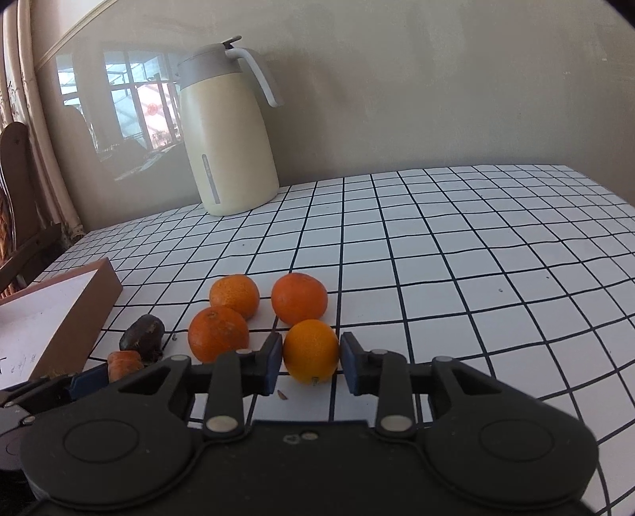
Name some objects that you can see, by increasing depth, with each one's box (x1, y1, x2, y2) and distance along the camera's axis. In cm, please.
1. orange carrot piece: [107, 350, 141, 365]; 17.1 cm
2. cream thermos jug: [178, 36, 283, 216]; 38.7 cm

